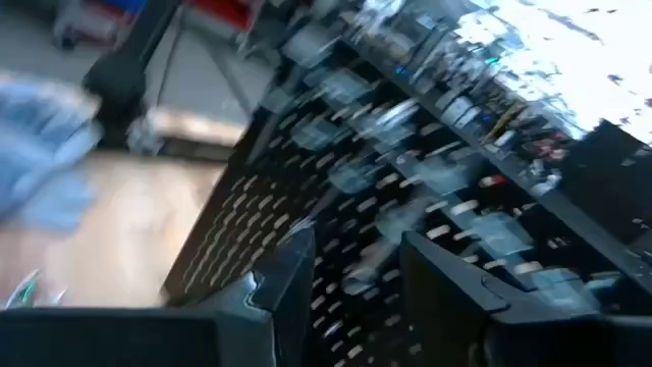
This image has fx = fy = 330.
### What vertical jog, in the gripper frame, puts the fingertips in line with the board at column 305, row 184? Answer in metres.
0.032 meters down

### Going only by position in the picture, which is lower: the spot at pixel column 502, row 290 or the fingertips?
the spot at pixel column 502, row 290

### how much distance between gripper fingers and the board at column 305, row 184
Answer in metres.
0.148 meters

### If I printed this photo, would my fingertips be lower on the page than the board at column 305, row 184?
yes

